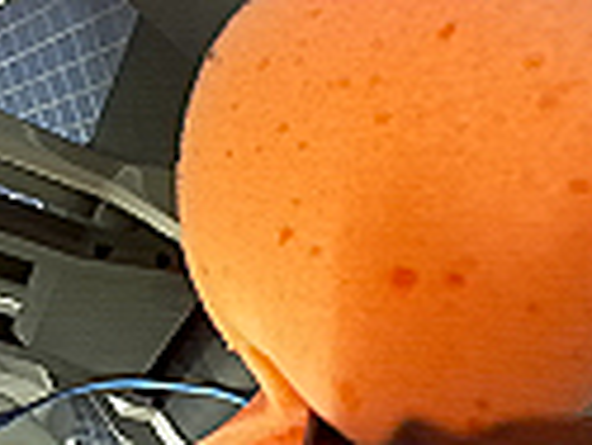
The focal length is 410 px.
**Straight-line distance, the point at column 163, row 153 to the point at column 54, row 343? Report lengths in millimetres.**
215

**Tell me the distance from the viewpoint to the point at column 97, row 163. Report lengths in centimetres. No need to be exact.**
24

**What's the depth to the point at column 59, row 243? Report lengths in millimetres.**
205

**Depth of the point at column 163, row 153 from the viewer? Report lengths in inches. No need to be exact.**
16

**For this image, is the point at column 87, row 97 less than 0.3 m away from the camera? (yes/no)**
no

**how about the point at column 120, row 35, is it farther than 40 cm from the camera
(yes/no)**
yes

